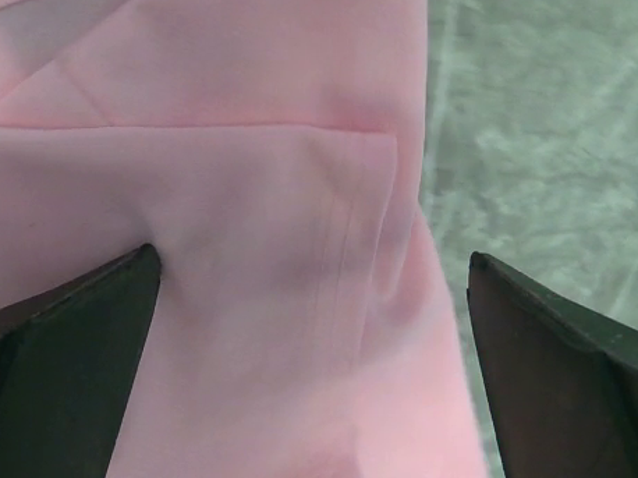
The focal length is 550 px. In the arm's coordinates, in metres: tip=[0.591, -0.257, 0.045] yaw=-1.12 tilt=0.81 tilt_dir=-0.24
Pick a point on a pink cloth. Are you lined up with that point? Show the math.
Pink cloth: at (180, 67)
Spot straight below the gripper: (277, 240)
Gap right in the image ≈ -0.025 m
Gap up in the image ≈ 0.051 m
Image right, in the arm's axes = (cos(yaw), sin(yaw)) = (cos(-1.12), sin(-1.12)) = (0.436, -0.900)
Image up, in the arm's axes = (-sin(yaw), cos(yaw)) = (0.900, 0.436)
Move = gap right × image right + gap up × image up = -0.025 × (0.436, -0.900) + 0.051 × (0.900, 0.436) = (0.035, 0.045) m
Target = tip + move = (0.591, -0.257) + (0.035, 0.045) = (0.626, -0.212) m
Distance to move = √(0.035² + 0.045²) = 0.057 m
Lined up (within 0.02 m)? 0.057 ≥ 0.02, so no
